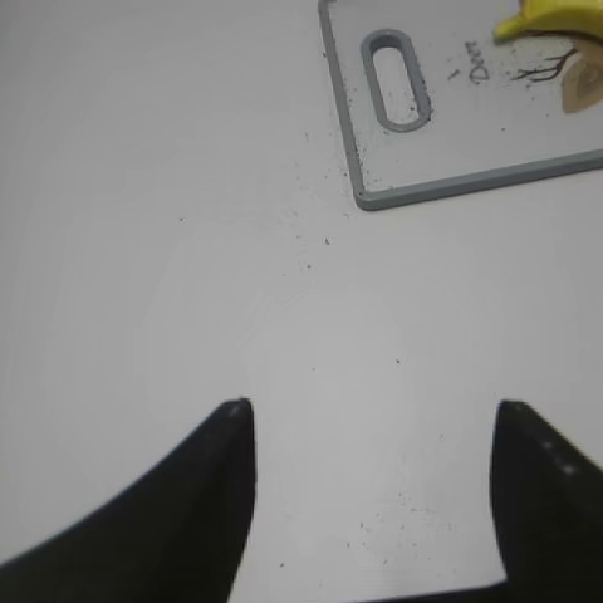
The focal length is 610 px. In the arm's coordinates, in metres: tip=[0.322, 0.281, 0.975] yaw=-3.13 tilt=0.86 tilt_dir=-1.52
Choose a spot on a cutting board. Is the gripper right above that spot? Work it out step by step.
Cutting board: at (483, 176)
Going straight down, the gripper lands at: (383, 556)
Gap right in the image ≈ 0.070 m
Gap up in the image ≈ 0.236 m
Image right, in the arm's axes = (cos(yaw), sin(yaw)) = (cos(-3.13), sin(-3.13)) = (-1.000, -0.012)
Image up, in the arm's axes = (-sin(yaw), cos(yaw)) = (0.012, -1.000)
Move = gap right * image right + gap up * image up = 0.070 * (-1.000, -0.012) + 0.236 * (0.012, -1.000) = (-0.067, -0.237) m
New position = tip + move = (0.322, 0.281) + (-0.067, -0.237) = (0.255, 0.044) m
Distance to move = sqrt((-0.067)^2 + (-0.237)^2) = 0.246 m
Lined up (within 0.02 m)? 0.246 >= 0.02, so no
